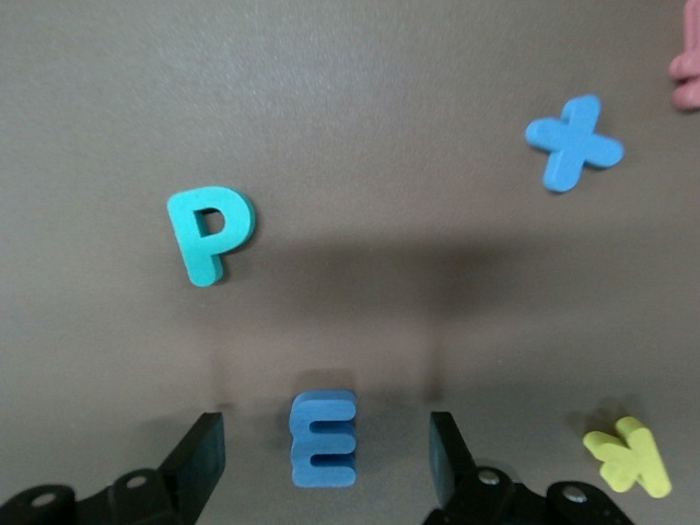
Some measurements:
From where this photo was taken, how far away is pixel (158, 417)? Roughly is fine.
0.16 metres
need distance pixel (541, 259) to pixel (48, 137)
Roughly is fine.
0.17 metres
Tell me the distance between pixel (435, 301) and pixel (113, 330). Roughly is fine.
0.12 metres
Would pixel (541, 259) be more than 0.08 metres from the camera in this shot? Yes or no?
yes
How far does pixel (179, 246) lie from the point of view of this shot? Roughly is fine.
0.14 metres
